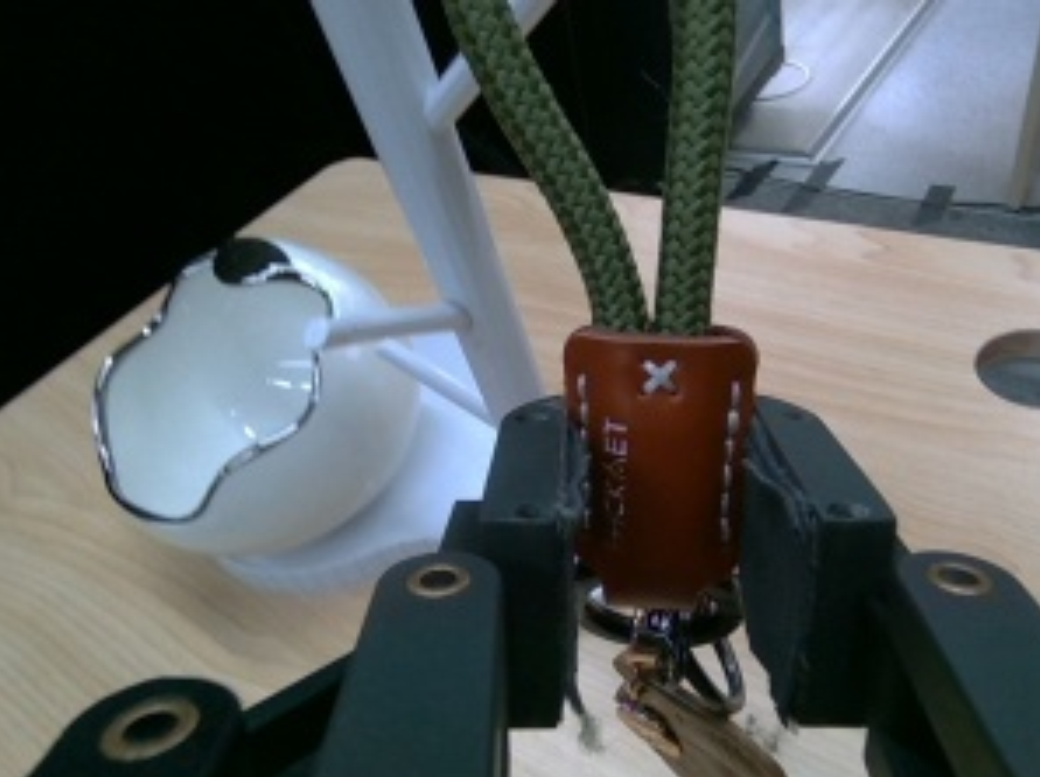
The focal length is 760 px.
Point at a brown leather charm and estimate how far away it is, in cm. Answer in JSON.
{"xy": [660, 390], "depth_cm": 8.3}
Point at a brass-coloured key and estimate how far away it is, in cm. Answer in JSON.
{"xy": [705, 747], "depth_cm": 11.2}
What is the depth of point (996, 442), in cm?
30.5
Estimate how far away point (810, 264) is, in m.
0.409
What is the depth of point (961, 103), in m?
1.655
